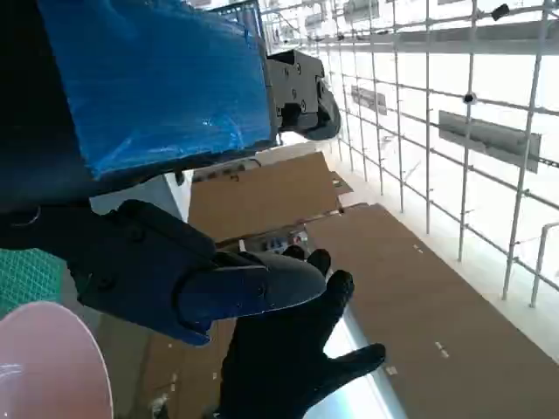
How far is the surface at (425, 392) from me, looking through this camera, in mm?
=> ~1841 millimetres.
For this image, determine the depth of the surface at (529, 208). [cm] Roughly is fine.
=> ~266 centimetres.
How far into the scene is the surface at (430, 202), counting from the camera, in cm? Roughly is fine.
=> ~378 centimetres.
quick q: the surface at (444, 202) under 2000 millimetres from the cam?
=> No.
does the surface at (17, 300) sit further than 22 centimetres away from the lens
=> Yes.
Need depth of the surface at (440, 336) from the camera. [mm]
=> ~2107 millimetres.
